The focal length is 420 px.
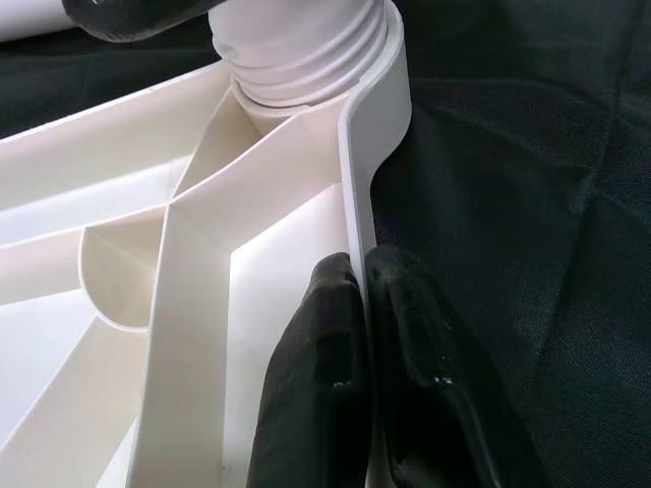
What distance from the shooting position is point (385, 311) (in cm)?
7.1

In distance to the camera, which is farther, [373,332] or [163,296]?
[163,296]

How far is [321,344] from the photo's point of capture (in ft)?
0.206

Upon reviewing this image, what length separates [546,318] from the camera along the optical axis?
0.112 metres

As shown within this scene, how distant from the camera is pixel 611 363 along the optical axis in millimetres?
103

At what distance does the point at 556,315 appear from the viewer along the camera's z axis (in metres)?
0.112

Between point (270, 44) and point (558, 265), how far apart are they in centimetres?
10.2

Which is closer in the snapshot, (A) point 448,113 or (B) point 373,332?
(B) point 373,332

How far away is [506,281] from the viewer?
0.120 meters

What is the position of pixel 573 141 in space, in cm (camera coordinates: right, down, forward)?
(8.2, -3.4, 13.9)

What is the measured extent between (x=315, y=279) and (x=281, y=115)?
0.218ft

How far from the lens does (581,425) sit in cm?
9.8

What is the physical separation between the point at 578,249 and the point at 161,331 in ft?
0.401

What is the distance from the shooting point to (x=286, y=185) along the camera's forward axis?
146 mm

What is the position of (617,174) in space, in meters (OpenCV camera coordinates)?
(0.090, -0.022, 0.128)

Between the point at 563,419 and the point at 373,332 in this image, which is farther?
the point at 563,419

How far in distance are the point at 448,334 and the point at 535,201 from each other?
8.9 cm

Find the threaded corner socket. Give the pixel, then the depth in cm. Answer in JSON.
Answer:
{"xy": [306, 60], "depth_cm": 11.7}
